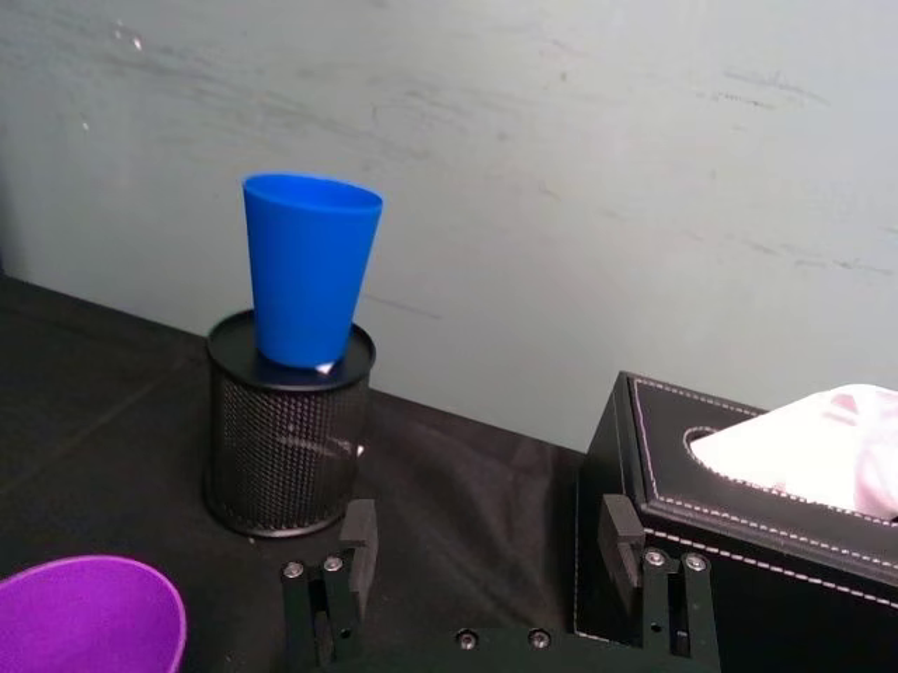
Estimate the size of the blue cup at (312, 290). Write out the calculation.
True size ≈ 9.6 cm
Edges: (312, 177), (312, 366)
Apparent size = 366 − 177 = 189 px
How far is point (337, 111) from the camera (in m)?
0.622
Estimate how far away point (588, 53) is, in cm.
53.5
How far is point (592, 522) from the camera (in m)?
0.301
